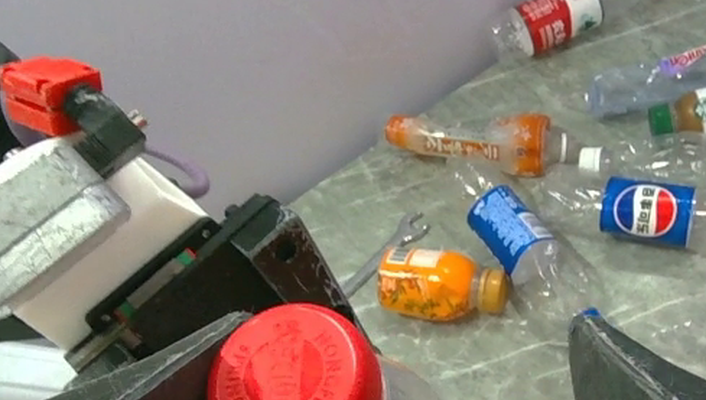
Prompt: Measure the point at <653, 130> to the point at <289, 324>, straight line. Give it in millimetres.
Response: 575 mm

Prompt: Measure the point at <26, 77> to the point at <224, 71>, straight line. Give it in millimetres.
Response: 503 mm

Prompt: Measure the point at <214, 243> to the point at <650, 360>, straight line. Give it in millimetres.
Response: 143 mm

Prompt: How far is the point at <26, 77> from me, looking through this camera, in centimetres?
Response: 18.2 cm

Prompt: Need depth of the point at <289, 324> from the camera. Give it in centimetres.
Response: 12.2 cm

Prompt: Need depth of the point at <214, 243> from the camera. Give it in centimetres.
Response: 20.7 cm

